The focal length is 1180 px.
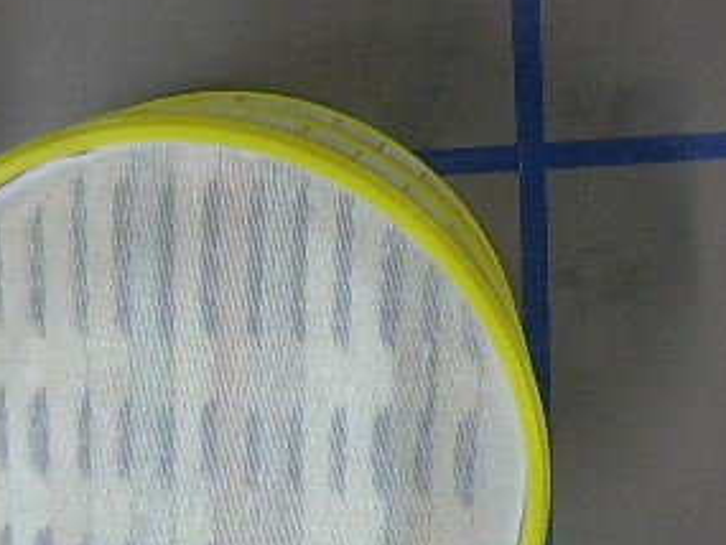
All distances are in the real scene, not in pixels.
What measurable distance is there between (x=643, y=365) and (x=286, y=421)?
153 mm

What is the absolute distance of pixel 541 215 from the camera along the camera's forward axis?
0.442 m

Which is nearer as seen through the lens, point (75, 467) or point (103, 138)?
point (103, 138)

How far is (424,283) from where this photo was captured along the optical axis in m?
0.360

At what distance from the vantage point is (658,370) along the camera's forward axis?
45.1 cm

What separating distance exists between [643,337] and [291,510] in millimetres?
156

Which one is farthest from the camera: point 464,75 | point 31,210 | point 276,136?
point 464,75

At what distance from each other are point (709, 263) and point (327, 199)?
0.164 m

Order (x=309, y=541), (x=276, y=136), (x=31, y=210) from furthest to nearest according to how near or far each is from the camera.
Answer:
(x=309, y=541) > (x=31, y=210) > (x=276, y=136)

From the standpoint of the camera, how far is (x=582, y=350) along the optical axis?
45.2 centimetres

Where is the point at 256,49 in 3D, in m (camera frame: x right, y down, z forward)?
(-0.039, -0.082, 0.437)

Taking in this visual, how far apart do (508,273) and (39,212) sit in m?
0.178

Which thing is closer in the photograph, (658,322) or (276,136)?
(276,136)

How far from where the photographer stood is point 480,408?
0.366 m

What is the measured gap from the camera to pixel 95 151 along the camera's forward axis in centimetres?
32.5

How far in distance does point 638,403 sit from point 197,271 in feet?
0.617

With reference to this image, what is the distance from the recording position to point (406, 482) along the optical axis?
0.376m

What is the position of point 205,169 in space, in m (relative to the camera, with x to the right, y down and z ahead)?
(-0.048, -0.031, 0.359)

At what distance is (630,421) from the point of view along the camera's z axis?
1.497 ft

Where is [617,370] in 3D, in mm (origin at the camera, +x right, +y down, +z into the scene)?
(98, 38, 452)

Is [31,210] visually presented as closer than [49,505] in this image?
Yes

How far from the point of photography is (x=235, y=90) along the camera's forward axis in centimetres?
44.0

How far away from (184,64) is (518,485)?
0.653 feet
